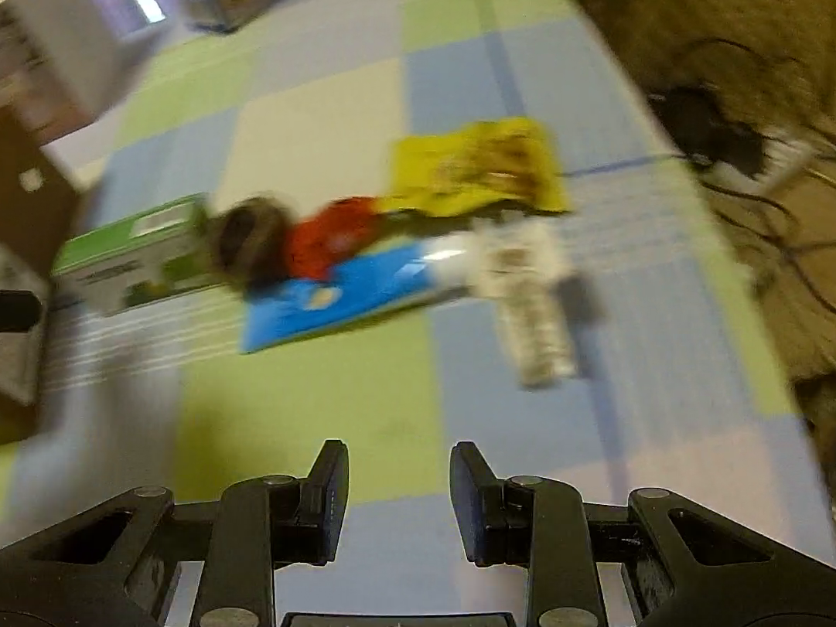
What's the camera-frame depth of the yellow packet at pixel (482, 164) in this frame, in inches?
12.5 in
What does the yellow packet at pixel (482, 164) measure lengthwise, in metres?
0.099 m
